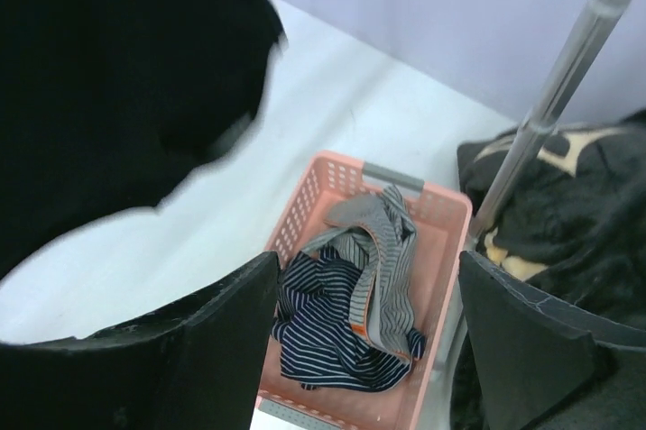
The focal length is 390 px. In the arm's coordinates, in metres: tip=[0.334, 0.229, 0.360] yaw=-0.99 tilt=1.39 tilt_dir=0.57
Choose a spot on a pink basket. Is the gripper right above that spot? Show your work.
Pink basket: pixel (329, 407)
Where the gripper would land: (353, 365)
Gap right in the picture ≈ -0.024 m
Gap up in the picture ≈ -0.038 m
Picture right, in the arm's axes = (cos(yaw), sin(yaw)) = (cos(-0.99), sin(-0.99)) = (0.549, -0.836)
Picture up, in the arm's axes = (-sin(yaw), cos(yaw)) = (0.836, 0.549)
Move = gap right × picture right + gap up × picture up = -0.024 × (0.549, -0.836) + (-0.038) × (0.836, 0.549) = (-0.045, -0.001) m
Target = tip + move = (0.334, 0.229) + (-0.045, -0.001) = (0.289, 0.228) m
Distance to move = √((-0.045)² + (-0.001)²) = 0.045 m
Lined up (within 0.02 m)? 0.045 ≥ 0.02, so no
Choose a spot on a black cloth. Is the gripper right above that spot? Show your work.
Black cloth: pixel (632, 217)
Where the gripper would land: (353, 365)
Gap right in the picture ≈ 0.243 m
Gap up in the picture ≈ 0.104 m
Picture right, in the arm's axes = (cos(yaw), sin(yaw)) = (cos(-0.99), sin(-0.99)) = (0.549, -0.836)
Picture up, in the arm's axes = (-sin(yaw), cos(yaw)) = (0.836, 0.549)
Move = gap right × picture right + gap up × picture up = 0.243 × (0.549, -0.836) + 0.104 × (0.836, 0.549) = (0.220, -0.146) m
Target = tip + move = (0.334, 0.229) + (0.220, -0.146) = (0.554, 0.083) m
Distance to move = √(0.220² + (-0.146)²) = 0.264 m
Lined up (within 0.02 m)? 0.264 ≥ 0.02, so no
